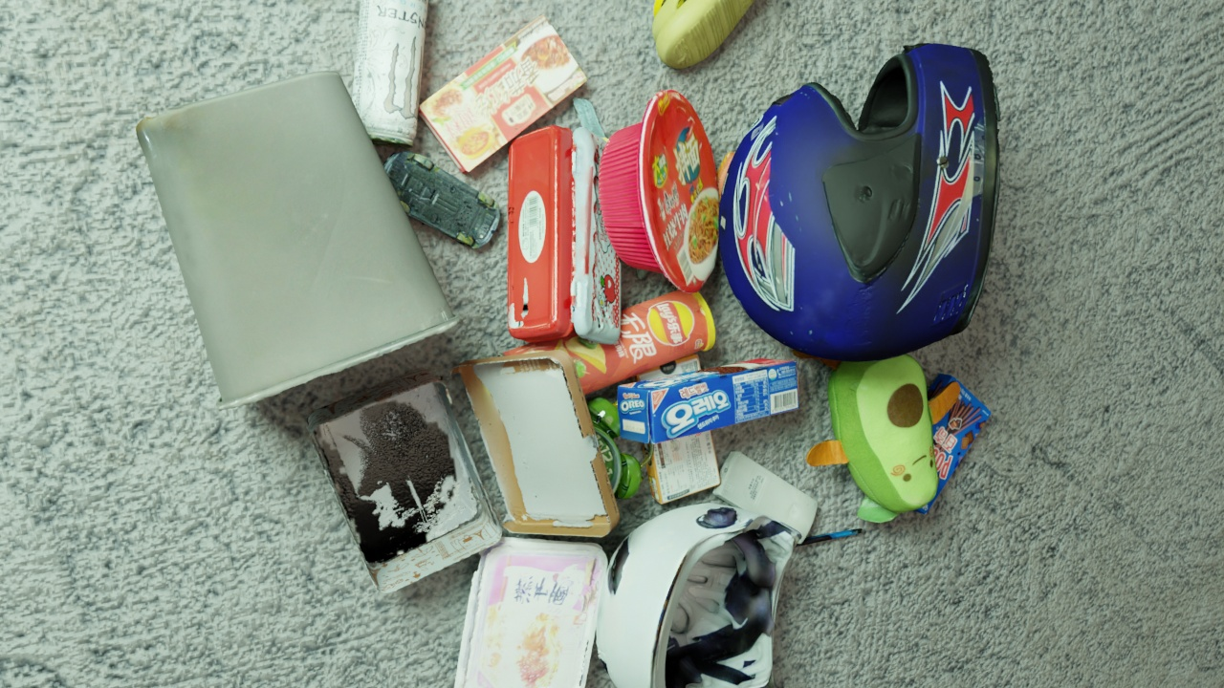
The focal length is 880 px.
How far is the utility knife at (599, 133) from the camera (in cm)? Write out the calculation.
Opposite edges: (577, 97), (645, 275)
Physical span across the line of sight ~ 19.5 cm
Span in the image = sqrt((645 - 577)**2 + (275 - 97)**2) = 191 px
Distance = focal length * physical span / span in the image = 880 * 19.5 / 191 = 89.8 cm
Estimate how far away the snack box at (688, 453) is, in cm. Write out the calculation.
Opposite edges: (663, 365), (686, 496)
Physical span across the line of sight ~ 14.4 cm
Span in the image = sqrt((686 - 663)**2 + (496 - 365)**2) = 133 px
Distance = focal length * physical span / span in the image = 880 * 14.4 / 133 = 95.3 cm
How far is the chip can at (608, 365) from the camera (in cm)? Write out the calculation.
Opposite edges: (519, 354), (694, 292)
Physical span across the line of sight ~ 18.7 cm
Span in the image = sqrt((694 - 519)**2 + (354 - 292)**2) = 186 px
Distance = focal length * physical span / span in the image = 880 * 18.7 / 186 = 88.5 cm
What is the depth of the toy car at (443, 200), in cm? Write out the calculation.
Opposite edges: (385, 164), (493, 235)
Physical span across the line of sight ~ 12.2 cm
Span in the image = sqrt((493 - 385)**2 + (235 - 164)**2) = 129 px
Distance = focal length * physical span / span in the image = 880 * 12.2 / 129 = 83.2 cm
